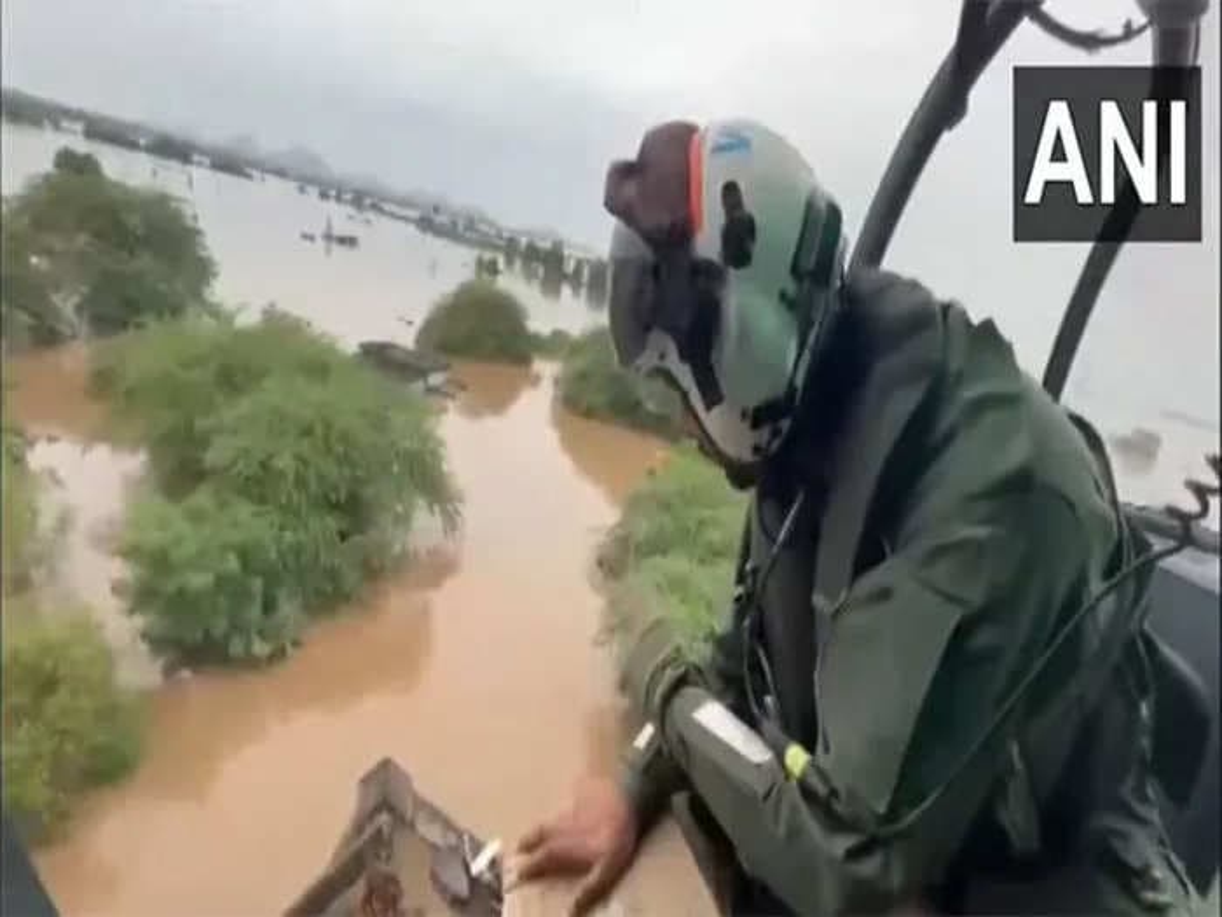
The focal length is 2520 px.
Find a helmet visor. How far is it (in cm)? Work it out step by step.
Position in the image: (631, 294)
Endpoints: (624, 224), (631, 365)
Size in pixels = sqrt((631 - 624)**2 + (365 - 224)**2) = 141 px
True size ~ 12.6 cm
Distance = focal length * true size / size in pixels = 2520 * 12.6 / 141 = 225.2 cm
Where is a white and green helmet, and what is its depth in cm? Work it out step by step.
Position in the image: (725, 275)
Endpoints: (704, 128), (749, 467)
Size in pixels = sqrt((749 - 704)**2 + (467 - 128)**2) = 342 px
True size ~ 29.9 cm
Distance = focal length * true size / size in pixels = 2520 * 29.9 / 342 = 220.3 cm
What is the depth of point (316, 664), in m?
2.595
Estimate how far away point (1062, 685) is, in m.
2.230
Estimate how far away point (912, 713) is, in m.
2.163
